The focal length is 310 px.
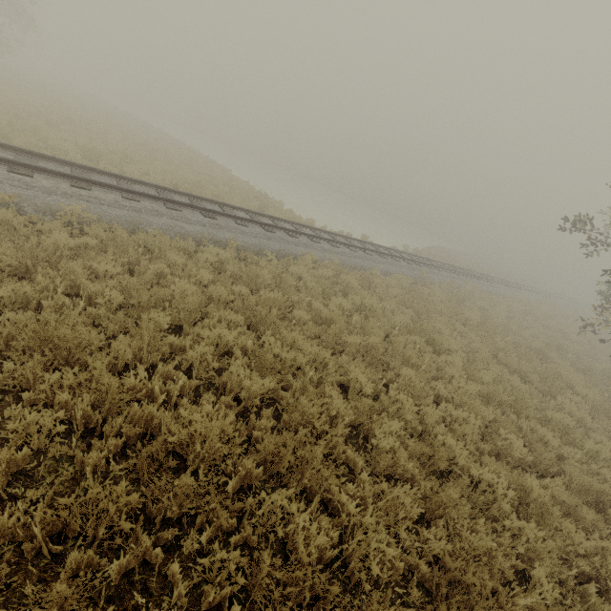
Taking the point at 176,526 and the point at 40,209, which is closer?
the point at 176,526

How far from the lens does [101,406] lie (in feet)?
12.2

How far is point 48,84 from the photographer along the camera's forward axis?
31.4 metres

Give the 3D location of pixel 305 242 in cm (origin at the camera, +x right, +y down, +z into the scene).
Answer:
(2, -267, 1306)

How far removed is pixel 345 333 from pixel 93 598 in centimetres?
578

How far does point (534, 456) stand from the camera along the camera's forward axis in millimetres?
6469

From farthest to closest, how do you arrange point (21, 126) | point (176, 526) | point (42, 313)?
1. point (21, 126)
2. point (42, 313)
3. point (176, 526)

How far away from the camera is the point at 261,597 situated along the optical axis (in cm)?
269

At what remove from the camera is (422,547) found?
12.8 ft

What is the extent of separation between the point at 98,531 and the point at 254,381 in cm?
233

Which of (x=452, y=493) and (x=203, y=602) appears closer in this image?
(x=203, y=602)

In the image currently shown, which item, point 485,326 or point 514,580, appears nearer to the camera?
point 514,580

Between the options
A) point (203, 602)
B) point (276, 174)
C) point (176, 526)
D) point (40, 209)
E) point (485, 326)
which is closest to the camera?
point (203, 602)

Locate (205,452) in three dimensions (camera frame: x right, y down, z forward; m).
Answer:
(-1.18, 1.74, 3.61)

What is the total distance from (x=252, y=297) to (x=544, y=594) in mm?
6170

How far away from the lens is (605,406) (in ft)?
31.2

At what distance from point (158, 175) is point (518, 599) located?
58.8ft

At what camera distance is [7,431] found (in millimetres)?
2977

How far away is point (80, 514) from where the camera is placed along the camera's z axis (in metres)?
2.91

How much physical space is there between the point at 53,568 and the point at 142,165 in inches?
609

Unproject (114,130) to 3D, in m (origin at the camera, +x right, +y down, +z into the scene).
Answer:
(-13.25, -12.12, 21.14)

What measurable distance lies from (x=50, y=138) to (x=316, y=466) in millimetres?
17248
